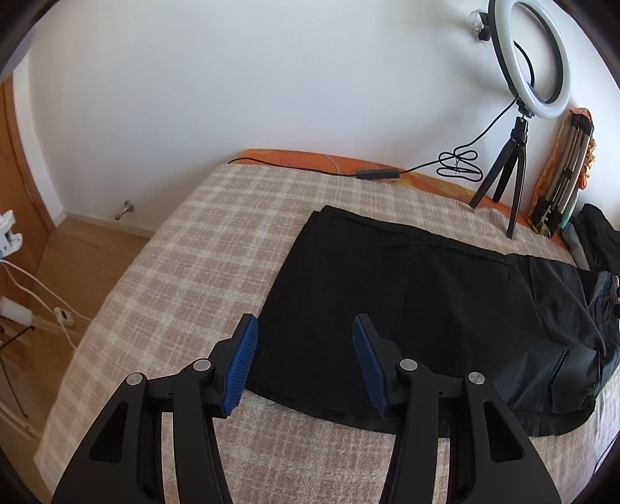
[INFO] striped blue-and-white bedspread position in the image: Not in the image.
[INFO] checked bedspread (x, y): (193, 240)
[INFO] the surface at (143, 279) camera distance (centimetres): 19.8
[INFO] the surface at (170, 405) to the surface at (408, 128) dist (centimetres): 46.3
